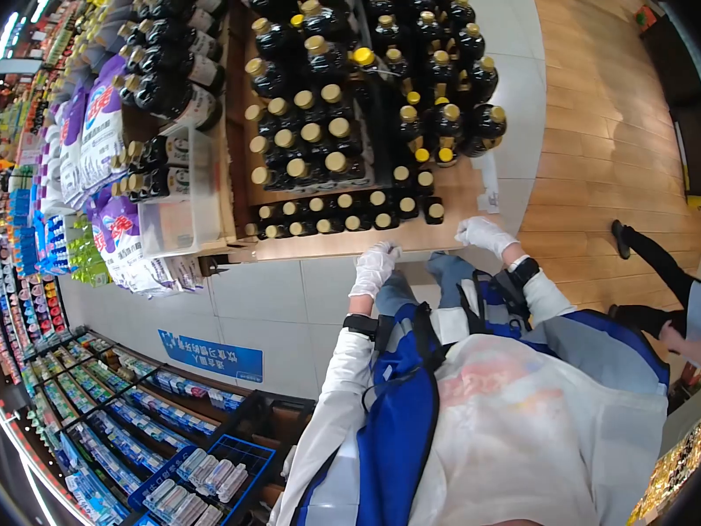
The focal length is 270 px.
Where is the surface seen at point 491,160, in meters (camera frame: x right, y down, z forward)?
(0.462, -0.332, 0.746)

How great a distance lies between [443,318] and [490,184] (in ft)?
1.765

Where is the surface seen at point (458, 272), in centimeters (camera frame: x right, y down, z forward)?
(35.7, 3.4, 84.1)

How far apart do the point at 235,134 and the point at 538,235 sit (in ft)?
5.369

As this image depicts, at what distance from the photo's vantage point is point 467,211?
2.594ft

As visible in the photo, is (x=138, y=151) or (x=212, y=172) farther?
(x=212, y=172)

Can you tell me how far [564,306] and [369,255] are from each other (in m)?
0.397

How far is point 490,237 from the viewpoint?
1.540 feet

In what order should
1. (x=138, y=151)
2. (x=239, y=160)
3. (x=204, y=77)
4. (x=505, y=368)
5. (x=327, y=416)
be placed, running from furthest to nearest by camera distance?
(x=239, y=160)
(x=204, y=77)
(x=138, y=151)
(x=327, y=416)
(x=505, y=368)

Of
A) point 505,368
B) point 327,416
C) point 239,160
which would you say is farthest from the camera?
point 239,160

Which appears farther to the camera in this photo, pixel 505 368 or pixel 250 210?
pixel 250 210

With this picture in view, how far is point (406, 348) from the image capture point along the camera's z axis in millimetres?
454

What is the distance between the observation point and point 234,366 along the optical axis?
2012 mm

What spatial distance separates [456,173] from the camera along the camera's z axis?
0.763m

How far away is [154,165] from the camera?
1.531 feet

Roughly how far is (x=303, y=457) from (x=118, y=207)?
85.5 centimetres

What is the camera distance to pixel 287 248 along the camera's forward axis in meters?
0.945

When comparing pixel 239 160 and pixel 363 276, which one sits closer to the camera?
pixel 363 276

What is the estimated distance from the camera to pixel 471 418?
0.621 feet

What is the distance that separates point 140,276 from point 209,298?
131.0 cm

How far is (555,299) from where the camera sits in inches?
14.31

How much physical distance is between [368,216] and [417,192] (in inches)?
5.77

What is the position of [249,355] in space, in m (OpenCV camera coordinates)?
(-0.810, 0.743, 1.969)
